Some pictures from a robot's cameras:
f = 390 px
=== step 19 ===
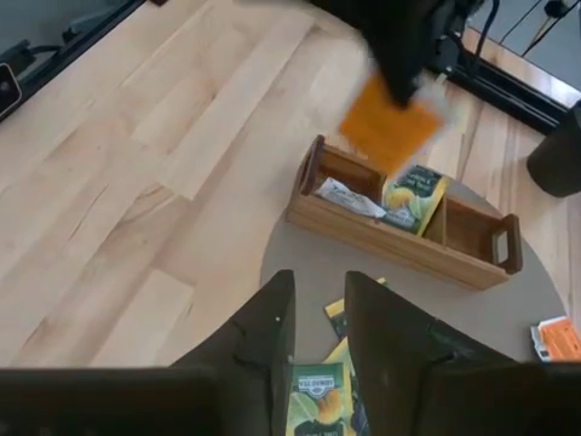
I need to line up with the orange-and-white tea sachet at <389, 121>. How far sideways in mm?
56 millimetres right

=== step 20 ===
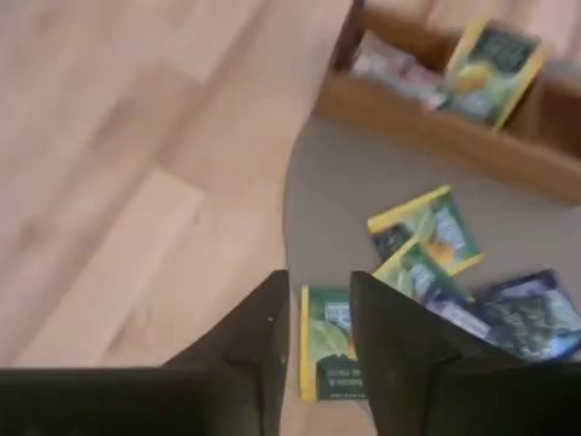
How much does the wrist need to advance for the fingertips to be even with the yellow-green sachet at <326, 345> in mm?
about 129 millimetres

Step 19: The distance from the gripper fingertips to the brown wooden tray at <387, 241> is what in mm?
about 311 millimetres

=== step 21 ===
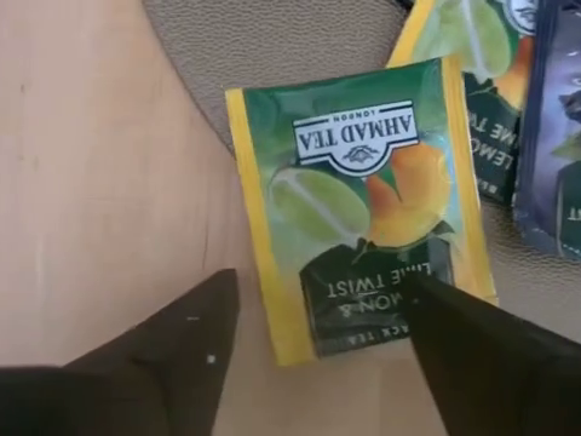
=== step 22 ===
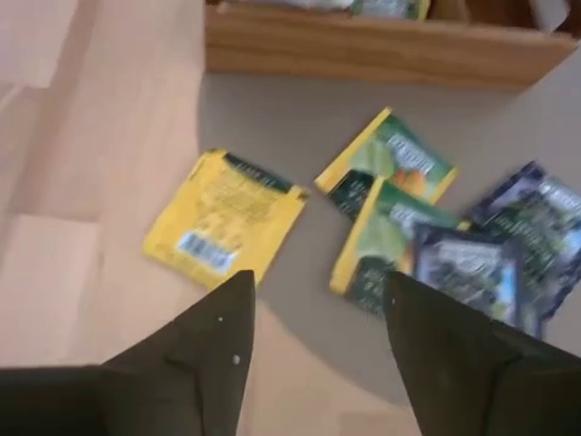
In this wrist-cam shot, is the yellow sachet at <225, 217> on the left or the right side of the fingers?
left

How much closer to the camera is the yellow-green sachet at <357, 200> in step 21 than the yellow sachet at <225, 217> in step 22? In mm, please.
118 millimetres

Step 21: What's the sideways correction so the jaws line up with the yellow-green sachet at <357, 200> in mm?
7 millimetres right

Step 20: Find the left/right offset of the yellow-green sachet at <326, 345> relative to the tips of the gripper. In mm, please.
16 millimetres right

